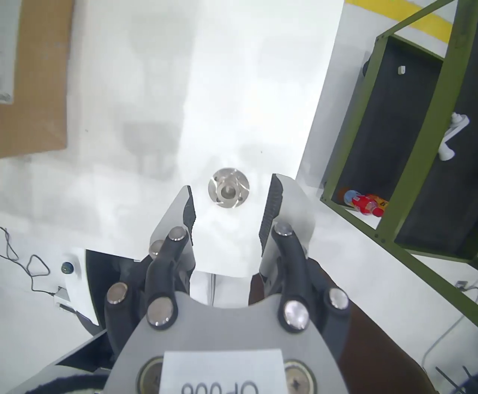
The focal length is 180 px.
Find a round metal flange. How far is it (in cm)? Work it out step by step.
Location: (228, 188)
Edges: (211, 178), (246, 198)
Apparent span = √((246 − 211)² + (198 − 178)²) = 40 px
Actual span ≈ 5.4 cm
Depth = focal length × actual span / apparent span = 180 × 5.4 / 40 = 24.3 cm
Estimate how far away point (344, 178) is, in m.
0.703
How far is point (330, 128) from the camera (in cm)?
80.7
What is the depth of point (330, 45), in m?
0.196
